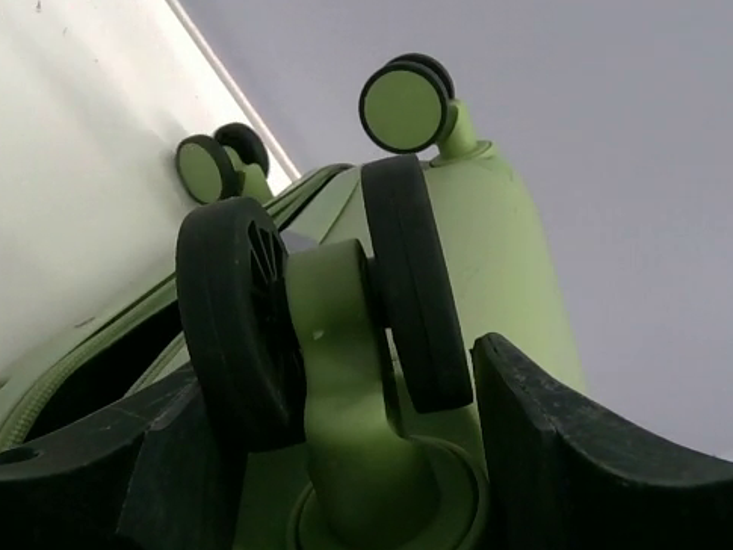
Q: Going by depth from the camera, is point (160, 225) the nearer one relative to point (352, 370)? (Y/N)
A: N
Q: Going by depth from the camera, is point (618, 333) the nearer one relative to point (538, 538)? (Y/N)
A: N
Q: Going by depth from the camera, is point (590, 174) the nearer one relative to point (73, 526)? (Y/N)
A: N
